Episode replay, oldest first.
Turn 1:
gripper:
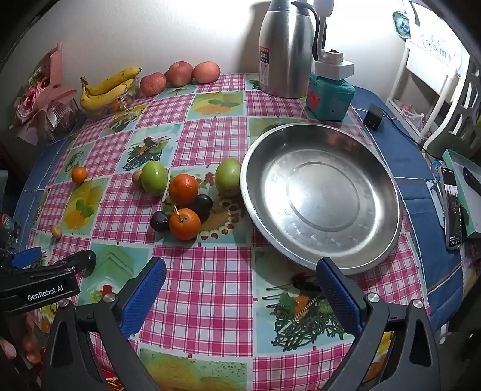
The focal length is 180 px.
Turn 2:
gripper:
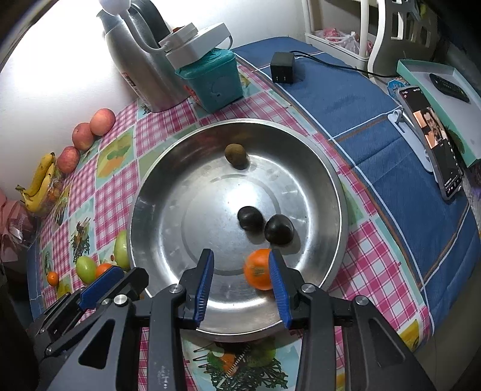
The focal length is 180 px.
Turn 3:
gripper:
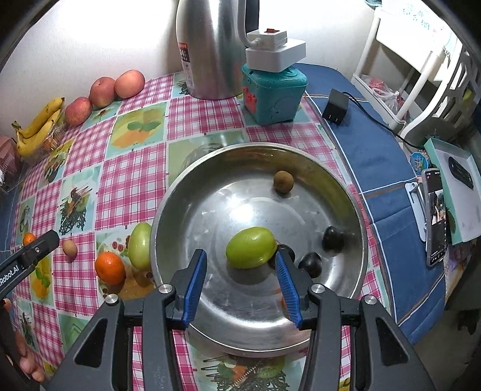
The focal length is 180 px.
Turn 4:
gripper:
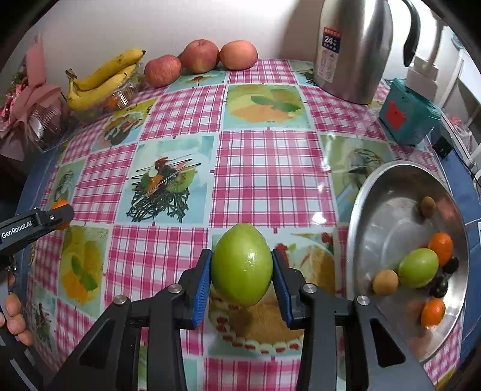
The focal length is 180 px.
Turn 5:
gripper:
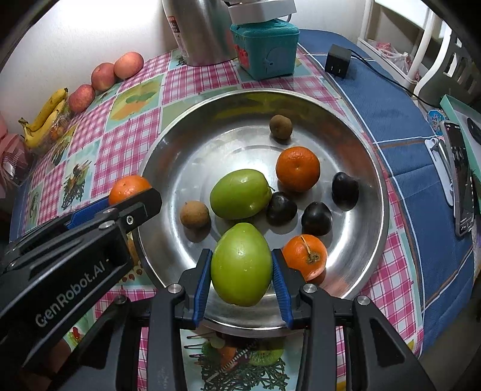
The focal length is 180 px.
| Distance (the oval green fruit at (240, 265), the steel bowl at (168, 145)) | 15 centimeters. |
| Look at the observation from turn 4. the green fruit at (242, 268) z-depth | 9 centimeters. |
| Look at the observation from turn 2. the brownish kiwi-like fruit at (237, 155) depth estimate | 21 centimeters. |
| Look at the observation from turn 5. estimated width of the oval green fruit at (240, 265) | 3 centimeters. |
